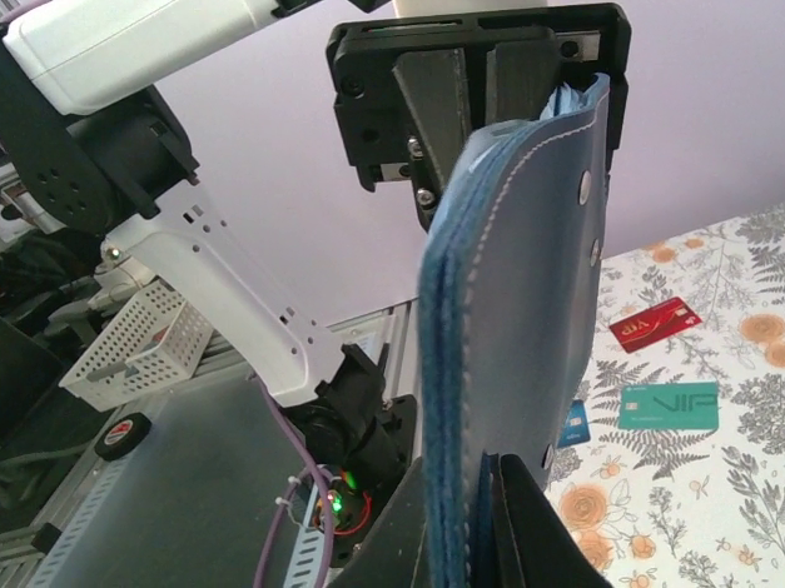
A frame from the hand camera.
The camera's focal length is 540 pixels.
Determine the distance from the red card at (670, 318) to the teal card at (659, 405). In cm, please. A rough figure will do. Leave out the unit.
12
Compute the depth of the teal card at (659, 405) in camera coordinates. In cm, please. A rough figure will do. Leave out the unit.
50
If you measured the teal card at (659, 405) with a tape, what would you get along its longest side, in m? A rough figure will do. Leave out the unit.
0.08
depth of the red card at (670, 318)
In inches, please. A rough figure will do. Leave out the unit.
23
